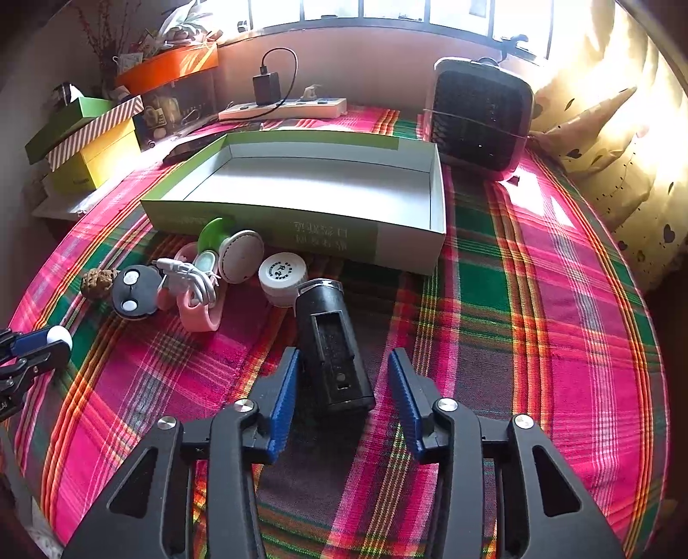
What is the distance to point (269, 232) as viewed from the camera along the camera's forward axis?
0.16m

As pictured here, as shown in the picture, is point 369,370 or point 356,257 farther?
point 356,257

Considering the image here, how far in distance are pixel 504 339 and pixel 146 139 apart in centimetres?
73.9

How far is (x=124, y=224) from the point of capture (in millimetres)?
217

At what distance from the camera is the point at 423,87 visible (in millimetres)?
418

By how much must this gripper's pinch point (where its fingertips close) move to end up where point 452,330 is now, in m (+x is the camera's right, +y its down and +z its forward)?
(0.060, -0.014, 0.008)

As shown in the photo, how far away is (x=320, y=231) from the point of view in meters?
0.15

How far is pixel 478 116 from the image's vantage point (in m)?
0.20

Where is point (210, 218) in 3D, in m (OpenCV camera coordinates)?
(-0.093, -0.050, 0.167)

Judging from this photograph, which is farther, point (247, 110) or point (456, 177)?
point (247, 110)

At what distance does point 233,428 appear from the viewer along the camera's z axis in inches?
2.58

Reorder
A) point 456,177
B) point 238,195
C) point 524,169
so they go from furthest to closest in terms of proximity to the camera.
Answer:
point 524,169
point 456,177
point 238,195

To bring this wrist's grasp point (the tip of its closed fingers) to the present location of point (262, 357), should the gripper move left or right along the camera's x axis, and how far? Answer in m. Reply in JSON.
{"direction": "left", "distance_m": 0.042}

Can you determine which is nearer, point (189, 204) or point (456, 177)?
point (189, 204)

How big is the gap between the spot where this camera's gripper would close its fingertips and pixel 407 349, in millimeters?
33

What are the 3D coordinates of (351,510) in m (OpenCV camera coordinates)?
(0.004, 0.093, 0.082)

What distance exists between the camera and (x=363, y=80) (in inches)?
17.53

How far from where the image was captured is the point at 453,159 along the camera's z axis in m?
0.25

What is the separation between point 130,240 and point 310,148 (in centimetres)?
21.1

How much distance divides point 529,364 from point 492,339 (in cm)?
3.0

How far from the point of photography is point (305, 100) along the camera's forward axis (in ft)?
1.31

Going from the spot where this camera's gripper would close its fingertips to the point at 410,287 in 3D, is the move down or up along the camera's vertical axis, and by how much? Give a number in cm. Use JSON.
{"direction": "up", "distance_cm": 3.7}

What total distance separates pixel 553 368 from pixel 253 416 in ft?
0.53

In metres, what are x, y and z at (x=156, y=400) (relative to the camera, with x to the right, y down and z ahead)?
(-0.102, 0.061, 0.109)

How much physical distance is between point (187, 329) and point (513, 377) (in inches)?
7.15

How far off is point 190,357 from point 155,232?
14.7 cm

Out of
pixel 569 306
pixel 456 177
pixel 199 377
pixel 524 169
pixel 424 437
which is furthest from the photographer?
pixel 524 169
